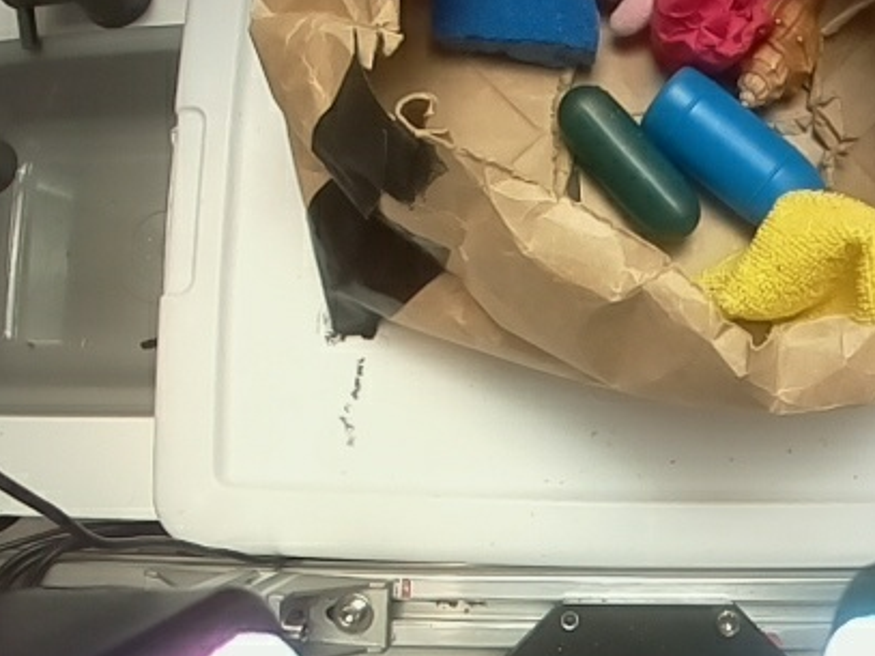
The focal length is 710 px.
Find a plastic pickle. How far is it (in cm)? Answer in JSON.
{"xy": [628, 164], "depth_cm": 27.1}
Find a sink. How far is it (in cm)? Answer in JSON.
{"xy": [20, 263], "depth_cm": 29.9}
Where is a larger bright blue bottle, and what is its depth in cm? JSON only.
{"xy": [729, 145], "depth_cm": 26.5}
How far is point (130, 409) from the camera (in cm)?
29.2
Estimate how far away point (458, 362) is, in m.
0.29
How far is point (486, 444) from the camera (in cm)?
28.3
